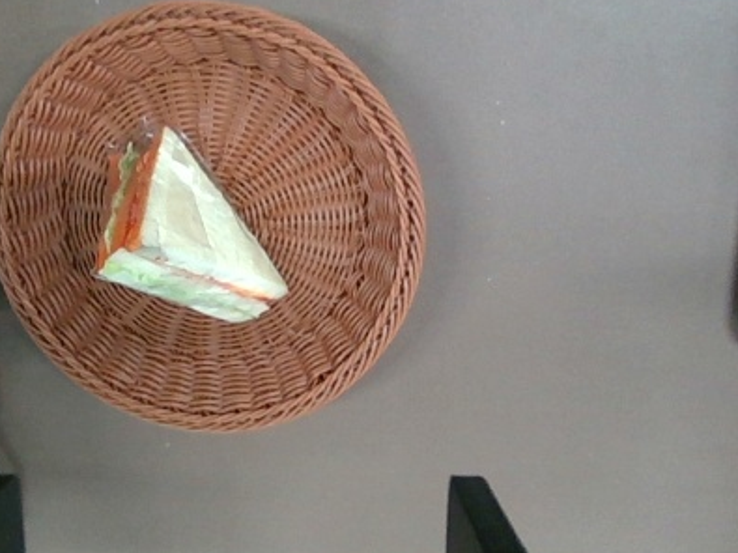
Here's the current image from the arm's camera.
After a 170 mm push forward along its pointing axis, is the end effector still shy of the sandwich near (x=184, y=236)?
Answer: yes
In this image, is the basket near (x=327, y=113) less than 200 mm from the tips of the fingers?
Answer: no
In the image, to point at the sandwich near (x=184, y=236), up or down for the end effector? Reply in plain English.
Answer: To aim directly at the sandwich near (x=184, y=236), the end effector must shift, in its own camera frame, up.
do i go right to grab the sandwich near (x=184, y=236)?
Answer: no
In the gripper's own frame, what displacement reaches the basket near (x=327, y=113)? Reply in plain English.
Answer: Measured from the fingertips in the end effector's frame, the basket near (x=327, y=113) lies 36 mm to the right, 92 mm up and 346 mm forward.
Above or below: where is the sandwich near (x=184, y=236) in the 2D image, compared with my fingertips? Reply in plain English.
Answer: The sandwich near (x=184, y=236) appears above the fingertips in the 2D image.
